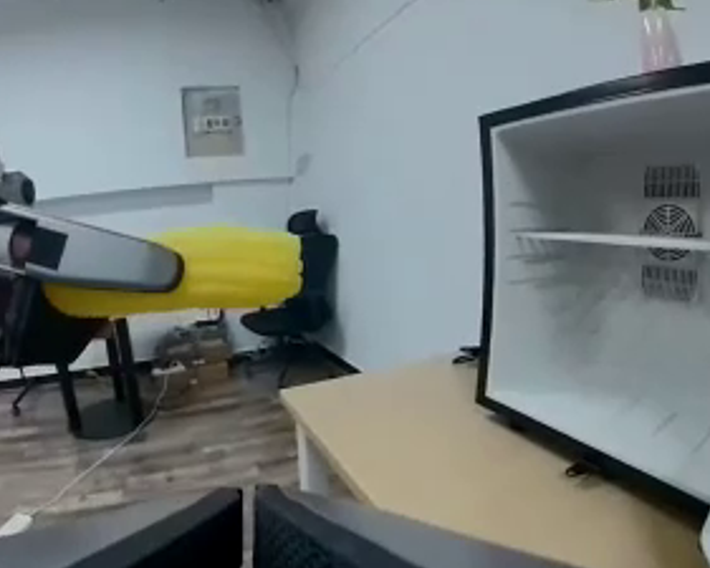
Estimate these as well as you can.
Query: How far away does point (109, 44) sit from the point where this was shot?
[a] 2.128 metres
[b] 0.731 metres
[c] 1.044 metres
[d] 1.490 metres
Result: a
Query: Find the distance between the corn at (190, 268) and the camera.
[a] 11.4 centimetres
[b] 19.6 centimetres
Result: b
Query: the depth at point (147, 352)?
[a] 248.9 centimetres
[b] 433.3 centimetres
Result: a
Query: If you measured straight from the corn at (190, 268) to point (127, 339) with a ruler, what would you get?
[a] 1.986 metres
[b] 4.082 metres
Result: a
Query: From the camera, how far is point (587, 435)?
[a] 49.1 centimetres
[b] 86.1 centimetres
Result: a
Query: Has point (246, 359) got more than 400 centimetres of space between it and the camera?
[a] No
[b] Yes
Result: a
